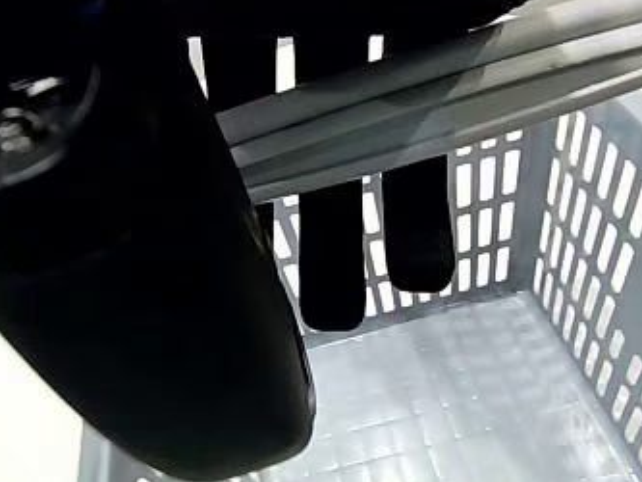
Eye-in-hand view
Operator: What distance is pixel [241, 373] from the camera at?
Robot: 2.6 inches.
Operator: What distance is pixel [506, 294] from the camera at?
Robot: 17.0 inches.
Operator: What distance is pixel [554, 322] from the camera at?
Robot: 15.9 inches.
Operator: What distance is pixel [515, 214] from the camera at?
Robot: 15.0 inches.
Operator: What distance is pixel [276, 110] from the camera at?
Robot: 3.3 inches.
